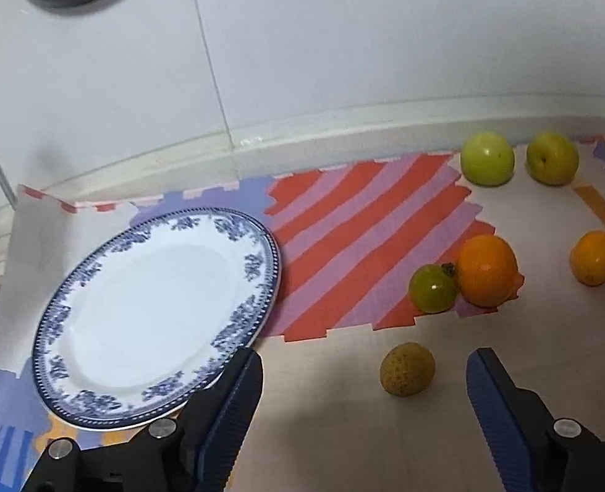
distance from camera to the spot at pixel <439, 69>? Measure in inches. roughly 12.2 in
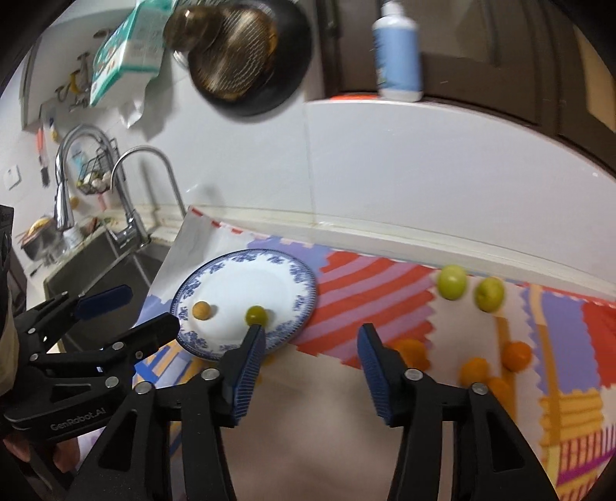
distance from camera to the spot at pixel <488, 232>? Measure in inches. roughly 11.1 in
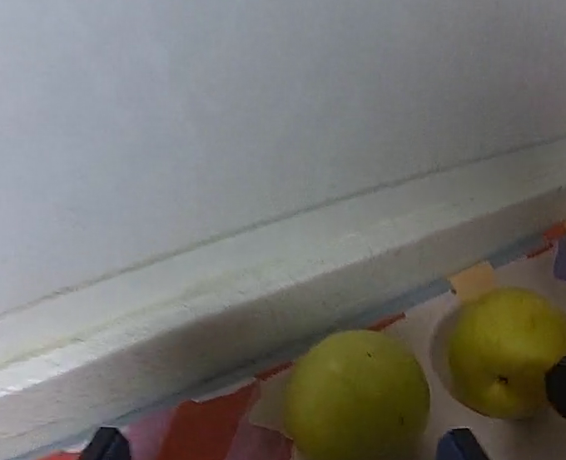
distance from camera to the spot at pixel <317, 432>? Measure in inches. roughly 5.8 in
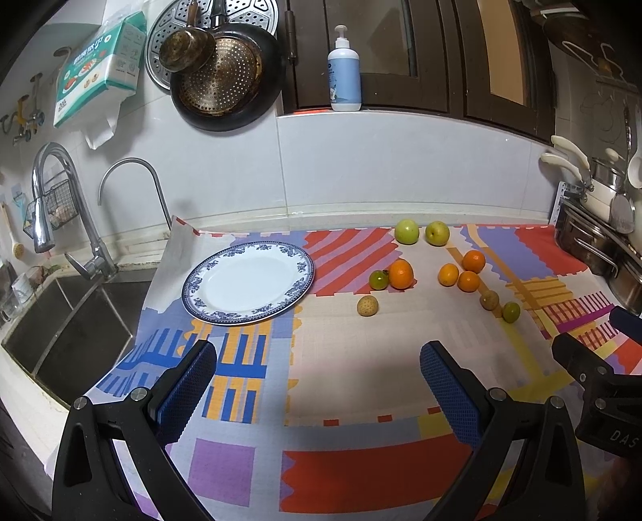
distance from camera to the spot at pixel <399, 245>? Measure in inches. roughly 17.8 in
